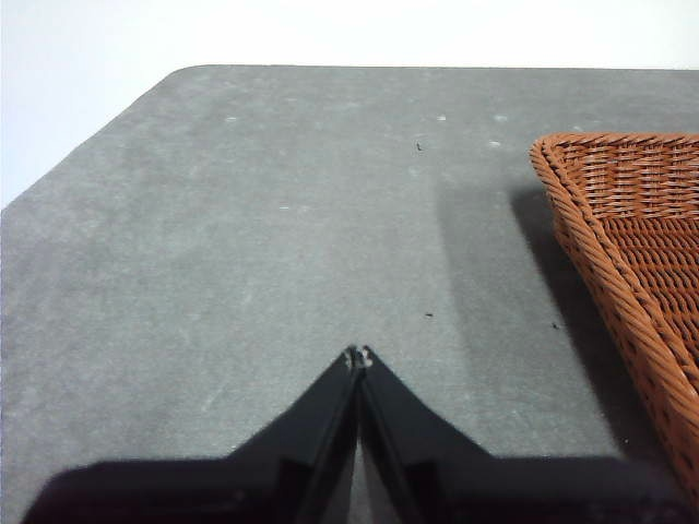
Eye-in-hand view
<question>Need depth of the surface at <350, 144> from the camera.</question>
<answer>~19.6 inches.</answer>
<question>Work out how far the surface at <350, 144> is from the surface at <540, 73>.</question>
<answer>~13.5 inches.</answer>
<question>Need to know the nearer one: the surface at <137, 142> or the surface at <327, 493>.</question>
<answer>The surface at <327, 493>.</answer>
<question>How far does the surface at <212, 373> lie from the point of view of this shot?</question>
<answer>~10.4 inches.</answer>
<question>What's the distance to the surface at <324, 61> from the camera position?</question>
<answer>~27.8 inches.</answer>
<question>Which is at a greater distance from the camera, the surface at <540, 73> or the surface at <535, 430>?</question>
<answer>The surface at <540, 73>.</answer>
